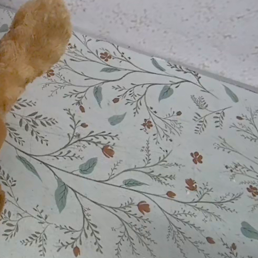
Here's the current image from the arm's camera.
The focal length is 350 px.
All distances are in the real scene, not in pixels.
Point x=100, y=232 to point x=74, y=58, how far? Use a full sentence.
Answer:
Going straight from point x=100, y=232 to point x=74, y=58 covers 0.228 m.
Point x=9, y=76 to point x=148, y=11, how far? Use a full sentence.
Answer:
Going straight from point x=9, y=76 to point x=148, y=11 covers 0.277 m.
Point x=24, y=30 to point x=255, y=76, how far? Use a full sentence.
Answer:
Going straight from point x=24, y=30 to point x=255, y=76 covers 0.396 m.
